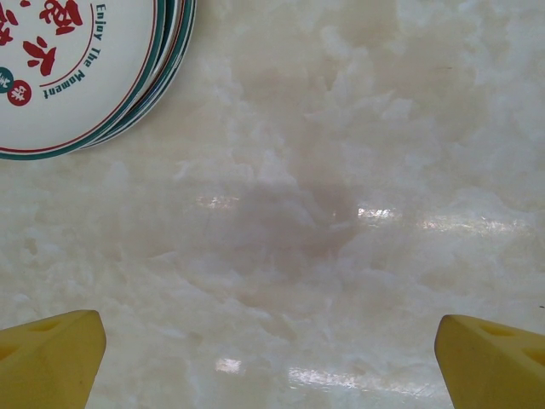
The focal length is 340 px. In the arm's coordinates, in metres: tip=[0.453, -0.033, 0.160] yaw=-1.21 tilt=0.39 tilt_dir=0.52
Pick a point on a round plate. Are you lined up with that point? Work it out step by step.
Round plate: pixel (65, 89)
Spot straight below the gripper: (282, 241)
Offset right in the picture ≈ -0.139 m
Offset up in the picture ≈ 0.102 m
Picture right, in the arm's axes = (cos(yaw), sin(yaw)) = (cos(-1.21), sin(-1.21)) = (0.353, -0.936)
Picture up, in the arm's axes = (-sin(yaw), cos(yaw)) = (0.936, 0.353)
Move = offset right × picture right + offset up × picture up = -0.139 × (0.353, -0.936) + 0.102 × (0.936, 0.353) = (0.046, 0.166) m
Goal = tip + move = (0.453, -0.033) + (0.046, 0.166) = (0.499, 0.133) m
Distance to move = √(0.046² + 0.166²) = 0.172 m
Lined up (within 0.02 m)? 0.172 ≥ 0.02, so no
